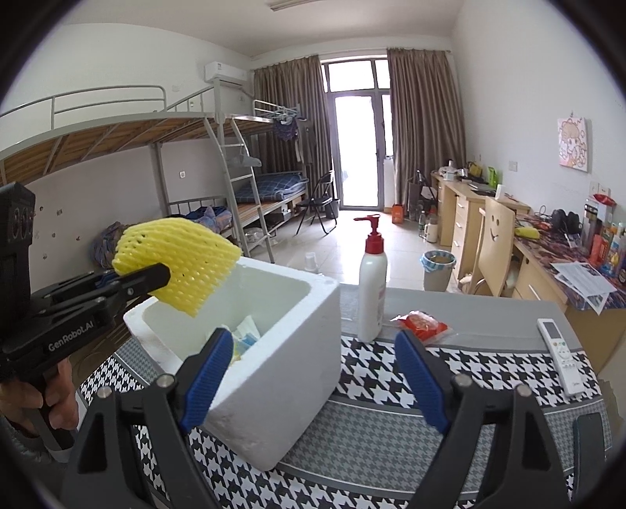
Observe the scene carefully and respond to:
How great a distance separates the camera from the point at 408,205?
3144mm

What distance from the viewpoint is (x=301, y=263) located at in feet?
7.722

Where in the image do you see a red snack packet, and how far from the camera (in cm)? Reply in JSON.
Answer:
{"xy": [420, 323], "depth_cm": 36.1}

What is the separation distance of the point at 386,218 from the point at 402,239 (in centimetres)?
85.9

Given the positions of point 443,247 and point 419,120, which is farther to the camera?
point 419,120

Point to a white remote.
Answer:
(559,354)

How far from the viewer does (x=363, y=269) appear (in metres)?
0.325

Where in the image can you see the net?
(184,262)

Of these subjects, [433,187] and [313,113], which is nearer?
[433,187]

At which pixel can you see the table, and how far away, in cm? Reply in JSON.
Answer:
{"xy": [391, 438], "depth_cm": 21.8}

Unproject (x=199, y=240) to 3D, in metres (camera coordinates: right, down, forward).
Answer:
(-0.090, -0.021, 0.175)

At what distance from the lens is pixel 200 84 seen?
2.311 meters

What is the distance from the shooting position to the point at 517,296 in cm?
70.1

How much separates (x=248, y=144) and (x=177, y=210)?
1932 mm

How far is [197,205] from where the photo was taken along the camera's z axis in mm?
2433

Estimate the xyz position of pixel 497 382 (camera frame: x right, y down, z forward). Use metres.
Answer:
(0.273, 0.170, 0.245)

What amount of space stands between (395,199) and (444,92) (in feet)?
6.501

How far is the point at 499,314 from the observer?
1.208 ft

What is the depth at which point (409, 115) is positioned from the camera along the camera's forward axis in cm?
282.4

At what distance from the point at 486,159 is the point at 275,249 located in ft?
8.890

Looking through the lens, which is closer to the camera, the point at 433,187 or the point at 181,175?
the point at 181,175
